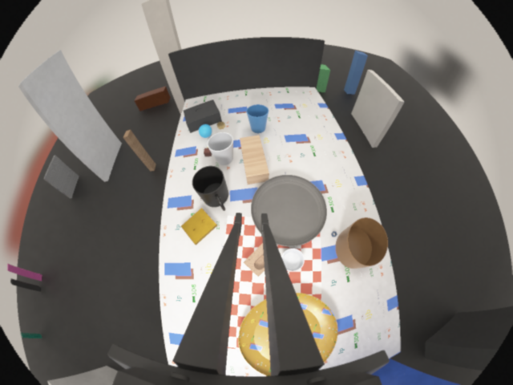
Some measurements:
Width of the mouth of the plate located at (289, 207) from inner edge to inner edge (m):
0.230
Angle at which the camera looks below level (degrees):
63
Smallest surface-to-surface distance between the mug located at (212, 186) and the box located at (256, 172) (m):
0.064
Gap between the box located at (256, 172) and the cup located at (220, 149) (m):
0.028
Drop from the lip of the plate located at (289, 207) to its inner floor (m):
0.021
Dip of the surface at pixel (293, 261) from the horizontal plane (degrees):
0
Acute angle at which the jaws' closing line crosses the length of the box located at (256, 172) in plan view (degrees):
79
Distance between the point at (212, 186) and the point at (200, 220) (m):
0.126
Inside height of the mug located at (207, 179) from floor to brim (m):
0.094
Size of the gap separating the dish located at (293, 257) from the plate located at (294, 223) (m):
0.007
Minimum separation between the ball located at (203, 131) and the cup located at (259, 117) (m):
0.155
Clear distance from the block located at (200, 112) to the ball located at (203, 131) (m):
0.031
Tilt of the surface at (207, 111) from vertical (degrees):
89
